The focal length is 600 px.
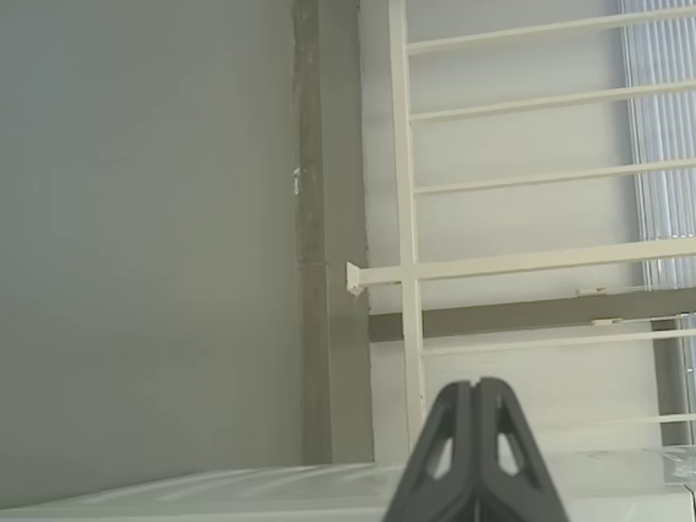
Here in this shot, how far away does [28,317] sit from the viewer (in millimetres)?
718

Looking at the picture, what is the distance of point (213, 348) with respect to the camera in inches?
38.81

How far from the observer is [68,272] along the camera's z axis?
30.26 inches

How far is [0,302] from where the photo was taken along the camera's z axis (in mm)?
691

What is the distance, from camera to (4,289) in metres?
0.698

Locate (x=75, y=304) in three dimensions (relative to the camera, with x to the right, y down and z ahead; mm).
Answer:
(-307, 52, 777)

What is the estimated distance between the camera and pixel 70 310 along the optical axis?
0.766 m

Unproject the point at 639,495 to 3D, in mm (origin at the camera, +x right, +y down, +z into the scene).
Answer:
(200, 166, 382)

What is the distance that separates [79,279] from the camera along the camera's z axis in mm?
784

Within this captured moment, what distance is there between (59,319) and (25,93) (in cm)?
24.7

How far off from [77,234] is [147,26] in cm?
33.8

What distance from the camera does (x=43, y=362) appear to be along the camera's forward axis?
727mm

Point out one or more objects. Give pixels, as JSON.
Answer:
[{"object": "white railing", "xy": [567, 98]}]
